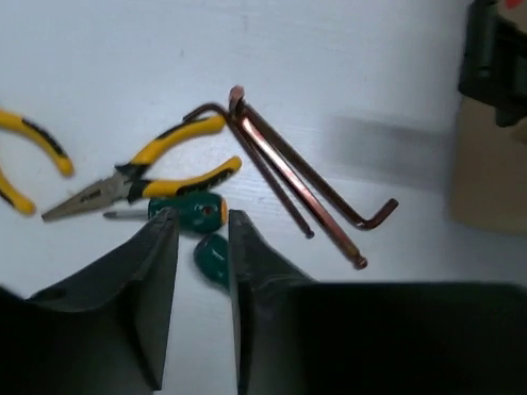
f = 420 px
Coming at the black latch-like fitting @ (513, 70) from the side opposite the green-handled screwdriver @ (202, 210): is that the right or left in the camera image? Answer in JSON.
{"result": "right"}
A curtain drawn across the picture starting from the left side would cover which first, the green-handled screwdriver @ (202, 210) or the black latch-like fitting @ (513, 70)? Answer in JSON.
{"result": "the green-handled screwdriver"}
Cropping away the upper part of the picture bit by bit, which of the black latch-like fitting @ (513, 70) or the green-handled screwdriver @ (202, 210) is the last to remain? Answer in JSON.
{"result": "the green-handled screwdriver"}
